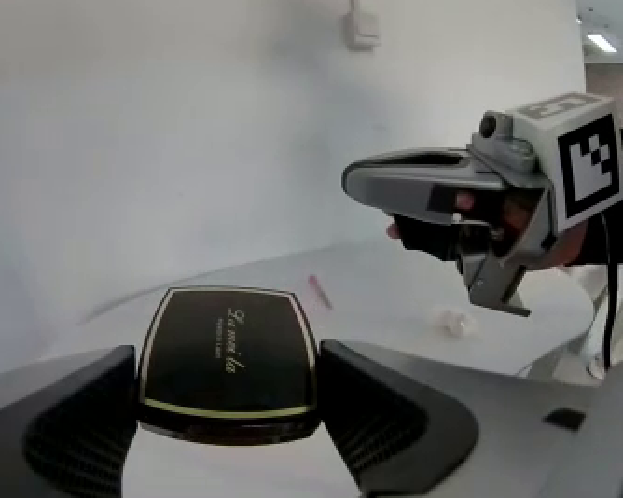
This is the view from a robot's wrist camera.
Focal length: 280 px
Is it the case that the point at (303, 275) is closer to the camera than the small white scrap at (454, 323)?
No
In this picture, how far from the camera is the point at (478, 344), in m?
Looks like 0.492 m.
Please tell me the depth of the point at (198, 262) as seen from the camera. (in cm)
About 66.1 cm.
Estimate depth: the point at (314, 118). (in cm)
Its depth is about 66.0 cm.
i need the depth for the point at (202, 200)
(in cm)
Around 60.7 cm.
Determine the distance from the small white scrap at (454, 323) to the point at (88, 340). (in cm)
Around 72.0 cm, point to point.
